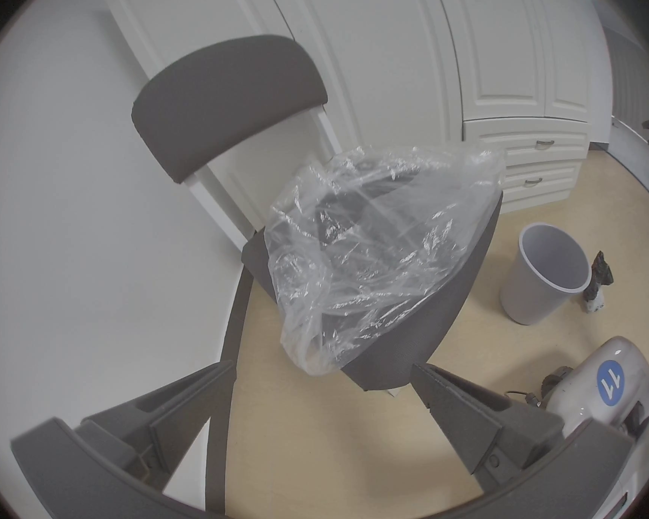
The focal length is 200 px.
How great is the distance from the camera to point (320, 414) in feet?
1.58

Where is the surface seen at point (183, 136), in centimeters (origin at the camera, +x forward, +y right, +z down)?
(24.3, -22.6, -20.4)

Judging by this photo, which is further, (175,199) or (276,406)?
(175,199)

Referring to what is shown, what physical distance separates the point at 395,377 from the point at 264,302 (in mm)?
802

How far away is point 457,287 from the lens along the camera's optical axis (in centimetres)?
17.1

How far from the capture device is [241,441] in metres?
0.47

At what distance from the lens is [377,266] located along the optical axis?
17.4 centimetres

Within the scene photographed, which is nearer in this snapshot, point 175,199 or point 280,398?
point 280,398

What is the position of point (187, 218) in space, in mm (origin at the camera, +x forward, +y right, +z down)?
(670, -544, -167)

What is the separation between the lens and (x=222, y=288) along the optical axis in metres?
0.77

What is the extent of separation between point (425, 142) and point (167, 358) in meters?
1.02

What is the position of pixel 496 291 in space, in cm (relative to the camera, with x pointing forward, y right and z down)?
(52.5, 58.4, 10.0)

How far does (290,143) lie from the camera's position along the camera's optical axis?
20.27 inches

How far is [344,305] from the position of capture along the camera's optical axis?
6.33 inches

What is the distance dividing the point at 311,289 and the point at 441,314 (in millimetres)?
123

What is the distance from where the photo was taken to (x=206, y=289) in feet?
2.25

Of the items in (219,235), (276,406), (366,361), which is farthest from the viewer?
(219,235)

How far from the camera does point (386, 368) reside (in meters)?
0.15

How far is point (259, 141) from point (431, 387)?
63.7 cm

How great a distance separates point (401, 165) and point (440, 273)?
183 millimetres

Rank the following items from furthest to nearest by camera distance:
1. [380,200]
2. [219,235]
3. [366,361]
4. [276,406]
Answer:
[219,235] → [276,406] → [380,200] → [366,361]

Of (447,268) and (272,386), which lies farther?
(272,386)

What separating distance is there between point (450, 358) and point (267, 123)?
0.74 meters
